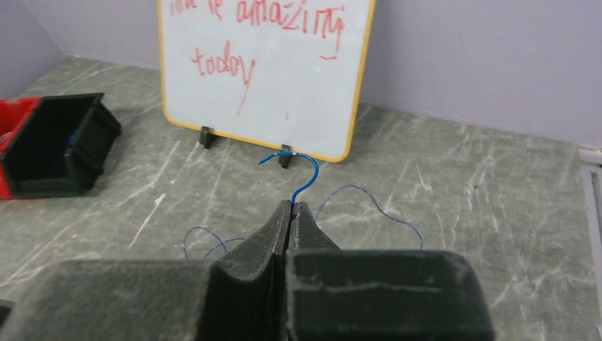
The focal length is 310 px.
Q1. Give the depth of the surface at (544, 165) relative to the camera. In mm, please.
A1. 459 millimetres

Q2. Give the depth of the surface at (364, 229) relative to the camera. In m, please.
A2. 0.432 metres

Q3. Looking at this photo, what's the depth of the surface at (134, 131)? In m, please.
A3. 0.593 metres

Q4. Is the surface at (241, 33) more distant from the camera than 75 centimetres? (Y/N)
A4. N

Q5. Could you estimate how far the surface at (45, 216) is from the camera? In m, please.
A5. 0.502 metres

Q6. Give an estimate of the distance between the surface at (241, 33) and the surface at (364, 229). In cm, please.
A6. 34.0 centimetres

